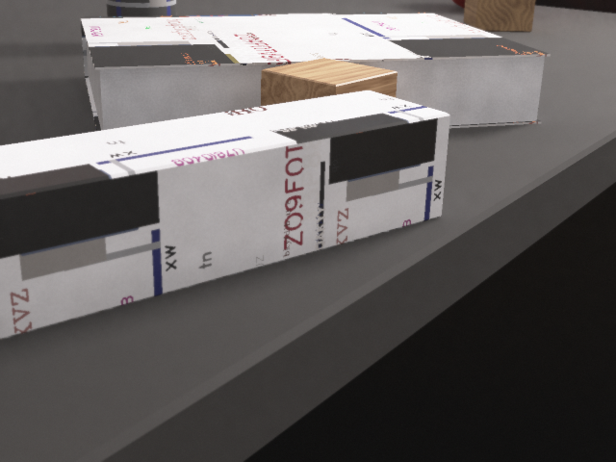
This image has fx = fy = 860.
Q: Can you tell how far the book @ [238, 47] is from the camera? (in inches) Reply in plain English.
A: The camera sees the book @ [238, 47] at a depth of 16 in.
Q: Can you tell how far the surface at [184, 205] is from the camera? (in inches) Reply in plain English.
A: The camera sees the surface at [184, 205] at a depth of 9 in.
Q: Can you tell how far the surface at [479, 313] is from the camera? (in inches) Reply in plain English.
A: The camera sees the surface at [479, 313] at a depth of 43 in.
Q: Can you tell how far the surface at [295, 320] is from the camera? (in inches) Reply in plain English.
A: The camera sees the surface at [295, 320] at a depth of 9 in.
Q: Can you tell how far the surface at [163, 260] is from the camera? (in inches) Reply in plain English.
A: The camera sees the surface at [163, 260] at a depth of 9 in.
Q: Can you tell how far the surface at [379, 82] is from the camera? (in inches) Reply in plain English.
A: The camera sees the surface at [379, 82] at a depth of 13 in.
